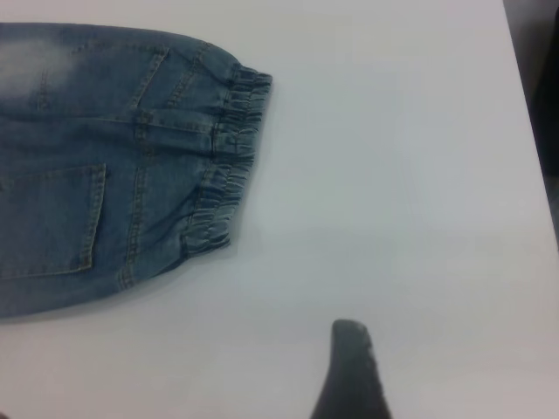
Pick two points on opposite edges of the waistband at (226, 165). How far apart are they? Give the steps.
True span ≈ 4.0 cm
Endpoints: (211, 160), (248, 172)
Apparent span = √((248 − 211)² + (172 − 160)²) = 39 px
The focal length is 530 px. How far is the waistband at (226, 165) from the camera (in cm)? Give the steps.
Depth = focal length × true span ÷ apparent span = 530 × 4.0 ÷ 39 = 54.4 cm
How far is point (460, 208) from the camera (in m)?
0.474
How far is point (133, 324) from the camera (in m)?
0.447
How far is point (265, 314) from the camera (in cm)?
44.0
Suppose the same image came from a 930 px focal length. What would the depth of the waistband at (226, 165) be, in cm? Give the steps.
Depth = focal length × true span ÷ apparent span = 930 × 4.0 ÷ 39 = 95.4 cm
